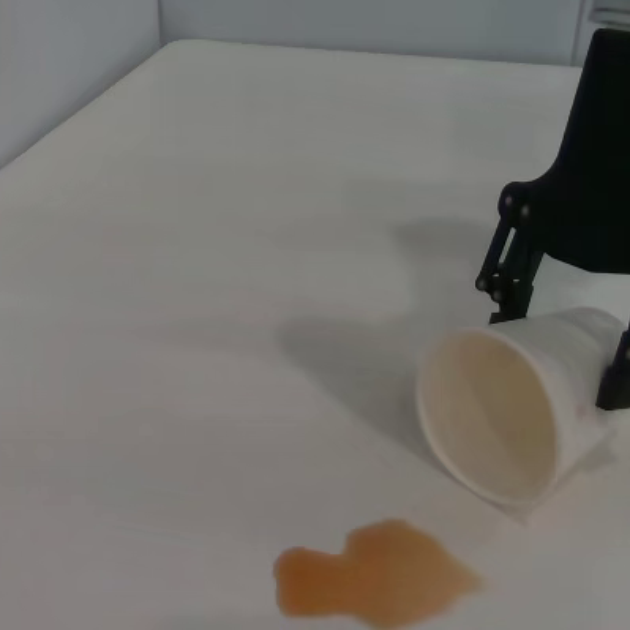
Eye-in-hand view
The width across the cup at x=506, y=409 works out to 7.6 centimetres.
The cup at x=506, y=409 is at a depth of 42.1 centimetres.
